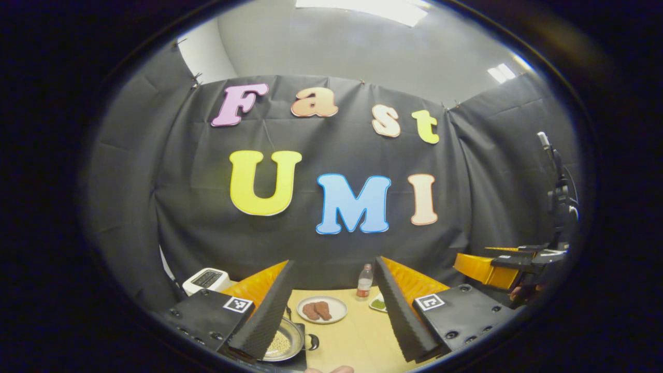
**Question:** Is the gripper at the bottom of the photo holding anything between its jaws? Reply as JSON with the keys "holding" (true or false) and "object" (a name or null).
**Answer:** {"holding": false, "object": null}

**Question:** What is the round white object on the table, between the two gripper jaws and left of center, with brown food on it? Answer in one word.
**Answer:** Plate

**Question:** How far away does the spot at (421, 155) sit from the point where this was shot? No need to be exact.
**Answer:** 82 cm.

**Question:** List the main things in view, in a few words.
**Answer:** Colorful letters, black curtain, table, plate of brown food, bottle, pan, gripper jaws

